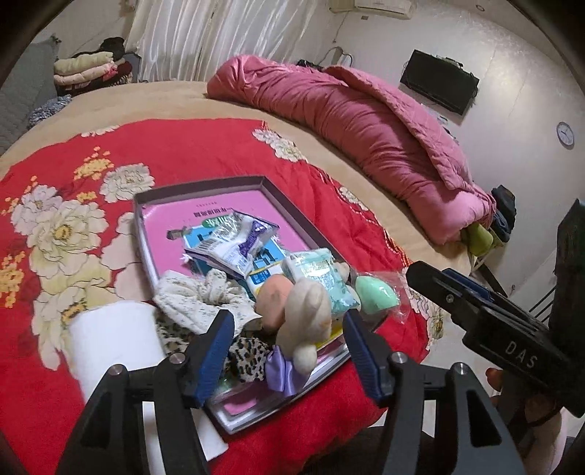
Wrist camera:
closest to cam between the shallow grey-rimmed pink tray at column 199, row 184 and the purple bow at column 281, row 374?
The closer one is the purple bow.
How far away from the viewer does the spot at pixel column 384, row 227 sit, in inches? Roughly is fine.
Somewhere near 18 inches.
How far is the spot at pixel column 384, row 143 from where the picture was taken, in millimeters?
566 millimeters or so.
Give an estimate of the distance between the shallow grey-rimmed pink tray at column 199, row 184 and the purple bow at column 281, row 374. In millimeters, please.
Estimated: 288 millimeters.
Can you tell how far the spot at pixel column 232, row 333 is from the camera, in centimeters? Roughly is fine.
Roughly 11 centimeters.
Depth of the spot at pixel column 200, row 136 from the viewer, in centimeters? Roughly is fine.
It's roughly 48 centimeters from the lens.
